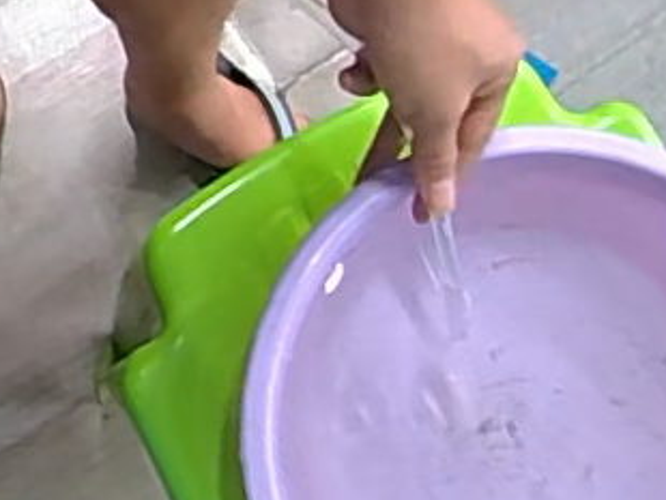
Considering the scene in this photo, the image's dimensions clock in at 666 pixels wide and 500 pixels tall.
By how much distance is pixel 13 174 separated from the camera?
112.8 cm

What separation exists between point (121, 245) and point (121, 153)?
92mm

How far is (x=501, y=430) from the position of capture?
2.308ft

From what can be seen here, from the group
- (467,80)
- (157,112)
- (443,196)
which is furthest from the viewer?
(157,112)

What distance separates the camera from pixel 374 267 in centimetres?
69.0

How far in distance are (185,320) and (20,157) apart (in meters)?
0.50

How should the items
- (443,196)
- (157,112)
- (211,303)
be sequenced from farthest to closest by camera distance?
(157,112) > (211,303) > (443,196)

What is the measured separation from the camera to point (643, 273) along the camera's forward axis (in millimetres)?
729

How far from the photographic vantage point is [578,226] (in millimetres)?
738

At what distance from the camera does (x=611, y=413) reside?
0.71 metres

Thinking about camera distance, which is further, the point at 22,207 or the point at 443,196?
the point at 22,207

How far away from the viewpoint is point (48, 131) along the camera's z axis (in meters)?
1.14

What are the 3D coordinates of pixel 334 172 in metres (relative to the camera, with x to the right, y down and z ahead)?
(0.000, -0.047, 0.731)

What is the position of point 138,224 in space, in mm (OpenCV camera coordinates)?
(-184, -24, 1117)

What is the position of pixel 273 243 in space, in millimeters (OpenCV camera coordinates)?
(-36, -4, 713)

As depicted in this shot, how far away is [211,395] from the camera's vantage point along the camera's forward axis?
2.287 feet

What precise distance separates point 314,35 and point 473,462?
1.937 feet

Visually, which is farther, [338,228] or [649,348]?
[649,348]

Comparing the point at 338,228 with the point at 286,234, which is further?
the point at 286,234

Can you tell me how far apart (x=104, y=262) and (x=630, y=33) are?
572 millimetres

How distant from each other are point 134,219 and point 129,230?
0.01 m

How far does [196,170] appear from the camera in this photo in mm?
1123

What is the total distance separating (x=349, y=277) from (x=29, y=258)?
0.51 m
